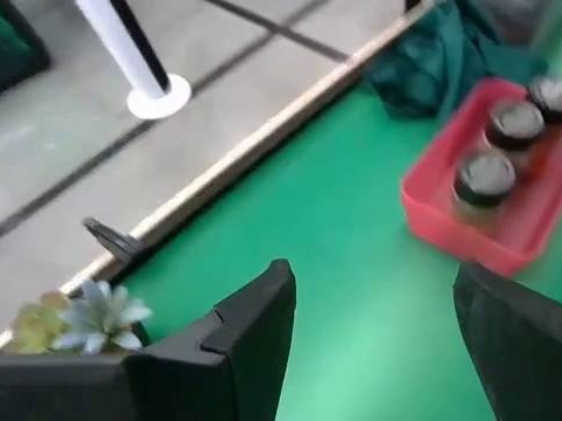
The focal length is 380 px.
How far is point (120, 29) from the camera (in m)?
1.524
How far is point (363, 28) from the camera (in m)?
2.112
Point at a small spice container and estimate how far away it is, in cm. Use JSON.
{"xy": [484, 176], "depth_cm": 28.9}
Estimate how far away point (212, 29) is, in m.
2.246
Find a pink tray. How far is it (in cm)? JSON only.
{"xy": [505, 252], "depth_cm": 29.9}
